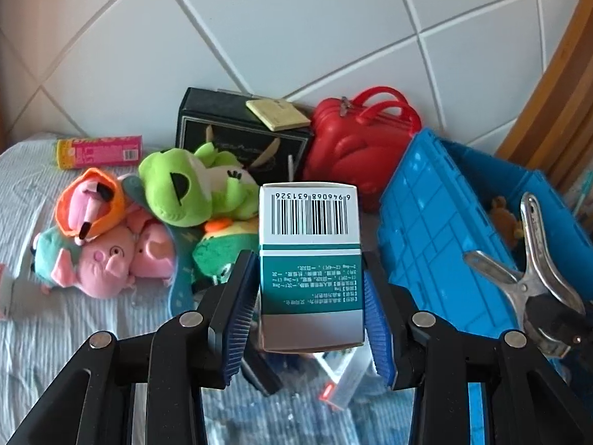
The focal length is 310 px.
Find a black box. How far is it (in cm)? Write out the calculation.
Location: (232, 130)
Opposite edges: (179, 106), (302, 162)
Size in pixels = sqrt((302 - 179)**2 + (162 - 106)**2) = 135 px
Actual size ~ 28.3 cm
Depth = focal length * actual size / size in pixels = 310 * 28.3 / 135 = 65.0 cm
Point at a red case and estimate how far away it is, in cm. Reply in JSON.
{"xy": [360, 151], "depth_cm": 64.8}
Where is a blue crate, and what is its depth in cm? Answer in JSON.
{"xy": [446, 237], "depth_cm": 42.5}
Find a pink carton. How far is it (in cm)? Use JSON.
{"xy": [99, 151], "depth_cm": 57.5}
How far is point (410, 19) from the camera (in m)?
0.636
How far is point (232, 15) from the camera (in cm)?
57.4
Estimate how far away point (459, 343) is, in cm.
6.7
